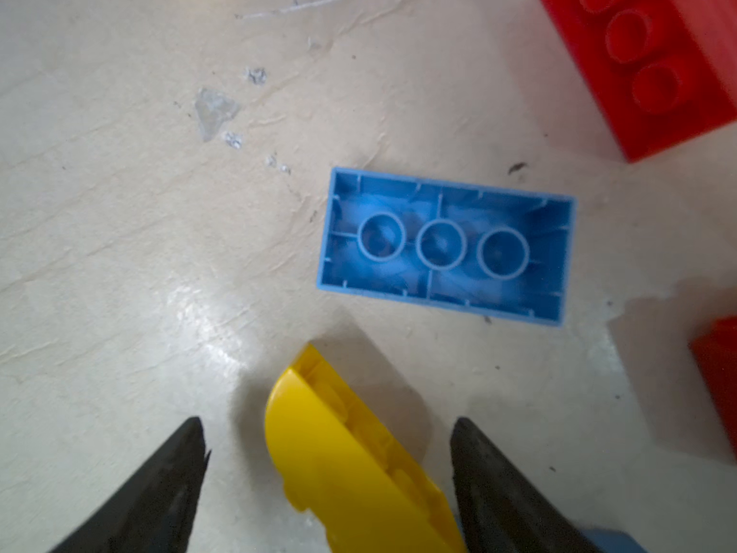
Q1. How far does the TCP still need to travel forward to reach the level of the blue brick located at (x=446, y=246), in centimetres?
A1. About 2.5 centimetres.

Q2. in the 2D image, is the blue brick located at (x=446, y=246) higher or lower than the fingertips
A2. In the 2D image, the blue brick located at (x=446, y=246) appears higher than the fingertips.

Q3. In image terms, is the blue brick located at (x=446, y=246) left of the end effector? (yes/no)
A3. No.

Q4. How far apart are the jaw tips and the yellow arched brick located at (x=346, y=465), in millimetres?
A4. It measures 15 millimetres.

